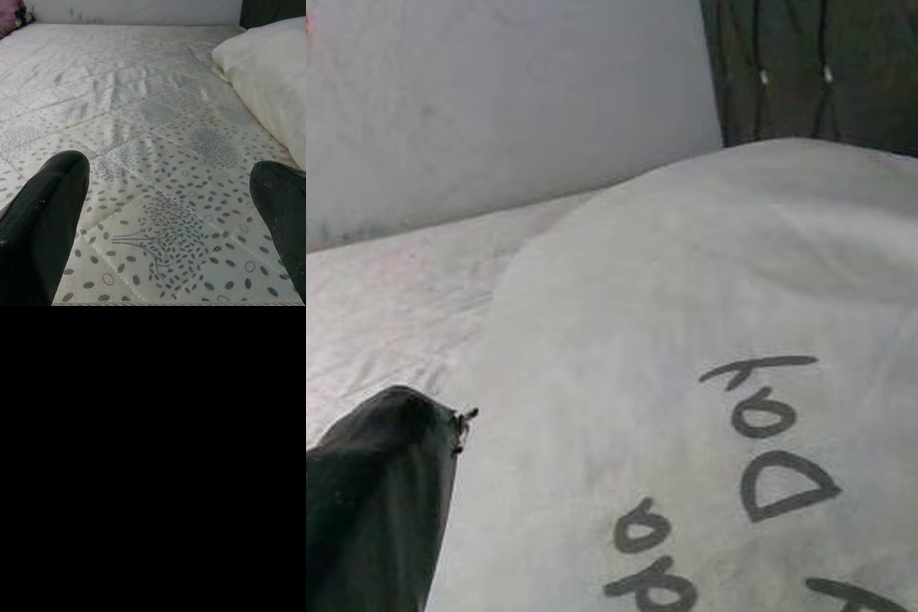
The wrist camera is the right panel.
The lettering @ 751,495 measures 21 millimetres across.
